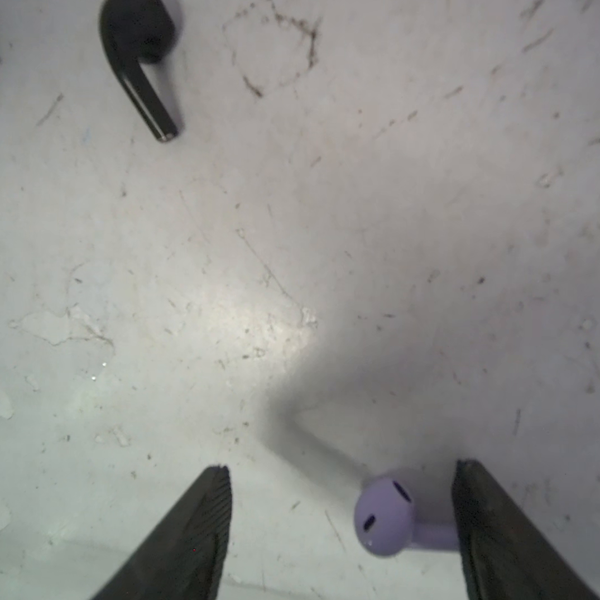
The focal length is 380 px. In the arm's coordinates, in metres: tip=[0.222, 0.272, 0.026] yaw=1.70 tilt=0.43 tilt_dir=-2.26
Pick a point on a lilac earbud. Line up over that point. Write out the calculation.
Lilac earbud: at (384, 517)
Going straight down, the gripper lands at: (346, 455)
Error right in the picture ≈ 0.012 m
Error up in the picture ≈ -0.009 m
Picture right, in the arm's axes = (cos(yaw), sin(yaw)) = (cos(1.70), sin(1.70)) = (-0.129, 0.992)
Picture up, in the arm's axes = (-sin(yaw), cos(yaw)) = (-0.992, -0.129)
Move = error right * picture right + error up * picture up = 0.012 * (-0.129, 0.992) + (-0.009) * (-0.992, -0.129) = (0.007, 0.013) m
New position = tip + move = (0.222, 0.272) + (0.007, 0.013) = (0.229, 0.285) m
Distance to move = sqrt(0.007^2 + 0.013^2) = 0.015 m
Lined up to begin with (within 0.02 m)? 0.015 < 0.02, so yes
